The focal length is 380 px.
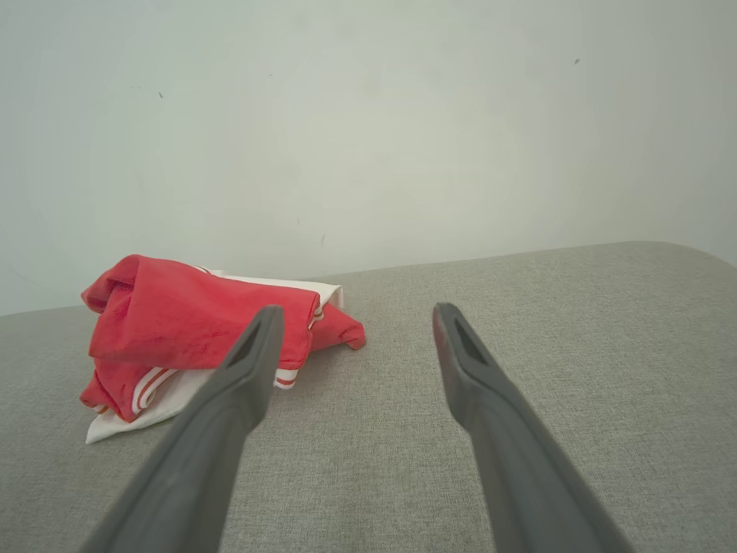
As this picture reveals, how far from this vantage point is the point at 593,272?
1.241ft

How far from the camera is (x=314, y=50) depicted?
0.512 meters

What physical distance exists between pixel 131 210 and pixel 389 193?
1.362 feet

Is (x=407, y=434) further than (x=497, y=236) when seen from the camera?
No

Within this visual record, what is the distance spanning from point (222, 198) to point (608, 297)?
0.533m

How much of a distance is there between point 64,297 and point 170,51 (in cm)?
47.8

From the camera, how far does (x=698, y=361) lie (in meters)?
0.241

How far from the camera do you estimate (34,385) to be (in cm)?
32.3

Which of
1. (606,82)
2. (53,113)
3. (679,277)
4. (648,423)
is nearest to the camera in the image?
(648,423)

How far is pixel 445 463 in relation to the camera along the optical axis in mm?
200

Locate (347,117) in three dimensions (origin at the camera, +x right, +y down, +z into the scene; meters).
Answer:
(-0.029, -0.221, 0.541)

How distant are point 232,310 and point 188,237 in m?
0.452

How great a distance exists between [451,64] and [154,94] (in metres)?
0.412

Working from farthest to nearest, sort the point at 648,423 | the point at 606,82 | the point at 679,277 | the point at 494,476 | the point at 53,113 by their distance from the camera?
the point at 53,113 > the point at 606,82 > the point at 679,277 > the point at 648,423 > the point at 494,476

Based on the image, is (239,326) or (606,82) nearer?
(239,326)

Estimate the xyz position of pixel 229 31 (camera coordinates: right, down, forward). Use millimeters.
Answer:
(-182, -321, 510)

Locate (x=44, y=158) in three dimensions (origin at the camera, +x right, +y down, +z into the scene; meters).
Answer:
(-0.506, -0.185, 0.589)

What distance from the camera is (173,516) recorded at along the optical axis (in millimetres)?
54

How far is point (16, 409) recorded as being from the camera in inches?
11.64

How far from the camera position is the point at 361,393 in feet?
0.837

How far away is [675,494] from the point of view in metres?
0.166

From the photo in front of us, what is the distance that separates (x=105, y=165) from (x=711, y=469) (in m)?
0.760

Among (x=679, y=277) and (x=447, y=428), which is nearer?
(x=447, y=428)
